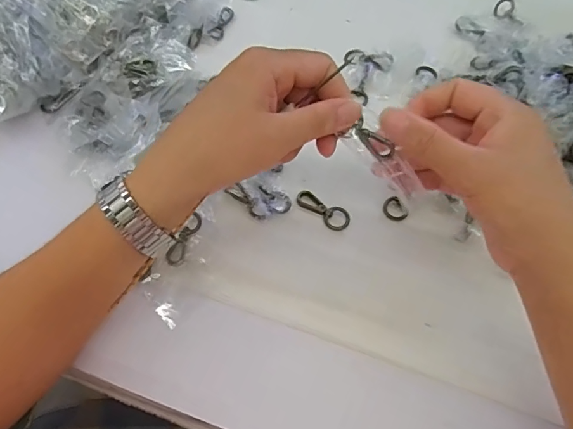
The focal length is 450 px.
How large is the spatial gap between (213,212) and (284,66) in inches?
6.12

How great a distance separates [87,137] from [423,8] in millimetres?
401

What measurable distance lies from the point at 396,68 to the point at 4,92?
0.384 meters

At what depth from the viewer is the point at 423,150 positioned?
0.957 ft

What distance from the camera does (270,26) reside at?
52.2cm

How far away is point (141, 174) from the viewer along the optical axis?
0.283m

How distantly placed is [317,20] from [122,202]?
0.361m

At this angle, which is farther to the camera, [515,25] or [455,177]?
[515,25]

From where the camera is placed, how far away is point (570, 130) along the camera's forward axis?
37.2cm

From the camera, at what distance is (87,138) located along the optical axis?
39.8cm

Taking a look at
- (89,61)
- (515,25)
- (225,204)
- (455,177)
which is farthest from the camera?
(515,25)

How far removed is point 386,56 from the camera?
479 mm

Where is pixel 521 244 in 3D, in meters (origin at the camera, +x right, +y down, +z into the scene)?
(0.140, 0.018, 0.276)

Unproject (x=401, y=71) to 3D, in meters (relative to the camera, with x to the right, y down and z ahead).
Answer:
(0.120, -0.150, 0.477)

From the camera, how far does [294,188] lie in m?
0.409

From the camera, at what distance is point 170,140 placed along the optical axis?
0.279 m

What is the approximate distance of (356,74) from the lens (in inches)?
18.29

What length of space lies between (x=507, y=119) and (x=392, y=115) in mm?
69

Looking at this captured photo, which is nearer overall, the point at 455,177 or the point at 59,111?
the point at 455,177

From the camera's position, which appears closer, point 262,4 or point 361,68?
point 361,68

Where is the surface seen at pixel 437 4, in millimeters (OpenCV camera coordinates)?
(175, -246, 535)

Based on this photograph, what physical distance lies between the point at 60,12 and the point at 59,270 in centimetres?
29.0

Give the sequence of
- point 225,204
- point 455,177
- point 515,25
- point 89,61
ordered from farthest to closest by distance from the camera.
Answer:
1. point 515,25
2. point 89,61
3. point 225,204
4. point 455,177
